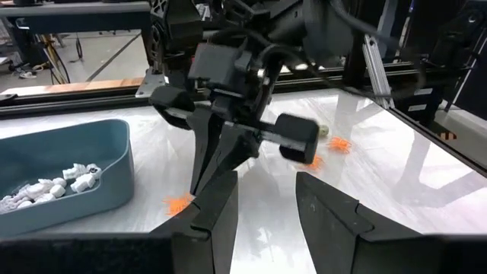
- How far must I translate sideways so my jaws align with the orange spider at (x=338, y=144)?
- 11.7 cm to the right, more or less.
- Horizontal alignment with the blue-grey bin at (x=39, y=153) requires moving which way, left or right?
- Should be left.
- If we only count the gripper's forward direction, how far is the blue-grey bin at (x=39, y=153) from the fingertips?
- That'd be 16.7 cm.
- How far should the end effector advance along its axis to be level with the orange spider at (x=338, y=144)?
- 21.9 cm ahead.
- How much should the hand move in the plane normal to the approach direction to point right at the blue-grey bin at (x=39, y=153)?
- Shift 25.3 cm to the left and 5.8 cm down.
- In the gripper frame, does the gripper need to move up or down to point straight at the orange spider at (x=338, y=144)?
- In gripper coordinates, pointing straight at the orange spider at (x=338, y=144) requires the gripper to move down.
